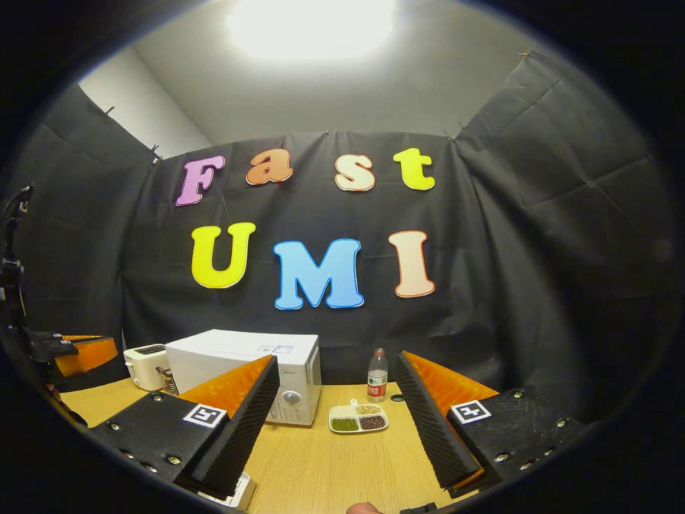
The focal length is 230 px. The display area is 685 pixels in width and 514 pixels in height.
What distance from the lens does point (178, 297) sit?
84.0 cm

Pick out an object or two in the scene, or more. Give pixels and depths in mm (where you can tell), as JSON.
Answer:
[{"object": "table", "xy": [317, 471]}, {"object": "bottle", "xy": [377, 375], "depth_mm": 594}, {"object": "microwave", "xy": [229, 353], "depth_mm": 489}]

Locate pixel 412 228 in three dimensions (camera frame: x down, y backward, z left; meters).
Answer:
(-0.136, -0.938, -0.299)

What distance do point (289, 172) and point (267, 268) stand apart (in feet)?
1.72

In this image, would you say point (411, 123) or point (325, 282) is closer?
point (325, 282)

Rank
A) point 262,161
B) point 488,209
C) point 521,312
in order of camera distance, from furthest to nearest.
point 262,161 > point 488,209 > point 521,312

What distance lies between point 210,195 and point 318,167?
559 mm

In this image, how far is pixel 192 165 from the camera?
3.374ft

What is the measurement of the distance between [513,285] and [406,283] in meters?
0.44

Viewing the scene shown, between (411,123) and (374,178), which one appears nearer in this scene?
(374,178)

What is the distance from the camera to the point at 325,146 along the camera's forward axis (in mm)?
1054

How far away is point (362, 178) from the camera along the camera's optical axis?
1005 mm

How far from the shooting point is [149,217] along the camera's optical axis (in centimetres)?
93.4

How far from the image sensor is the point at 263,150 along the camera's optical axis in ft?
3.44

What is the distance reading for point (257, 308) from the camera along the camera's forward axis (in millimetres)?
848

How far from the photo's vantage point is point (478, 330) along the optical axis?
0.78 m

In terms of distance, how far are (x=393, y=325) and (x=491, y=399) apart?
80.8cm

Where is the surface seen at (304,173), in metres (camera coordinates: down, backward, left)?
(-0.448, -1.005, 0.176)
